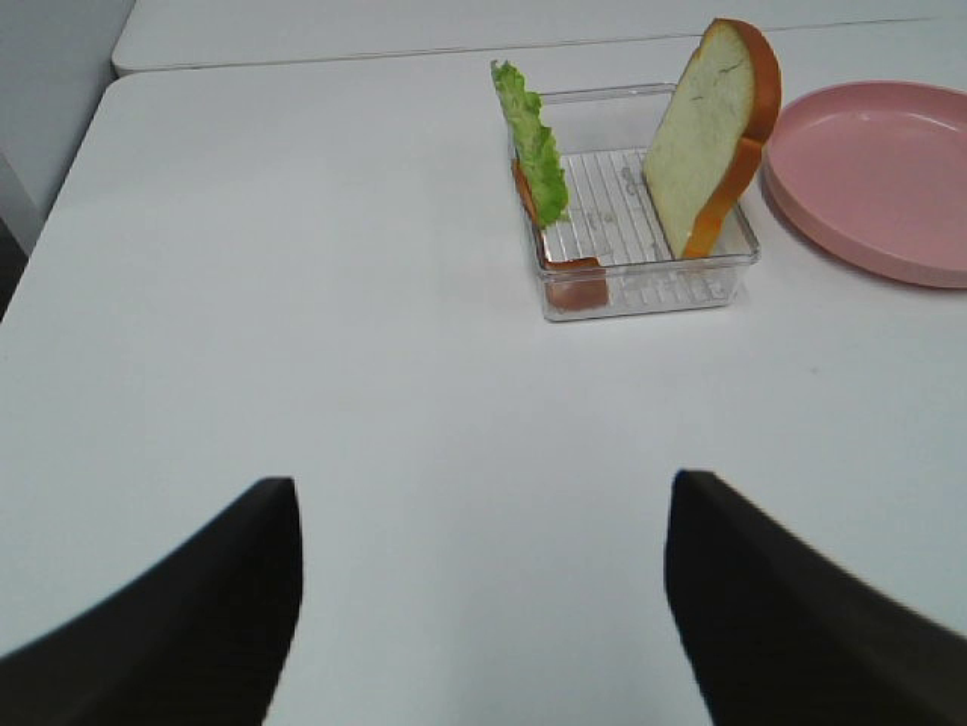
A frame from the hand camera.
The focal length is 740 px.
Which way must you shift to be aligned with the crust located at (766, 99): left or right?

right

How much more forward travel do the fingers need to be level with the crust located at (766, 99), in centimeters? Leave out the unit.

33.0

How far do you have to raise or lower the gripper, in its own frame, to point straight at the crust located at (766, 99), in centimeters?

up 4.4

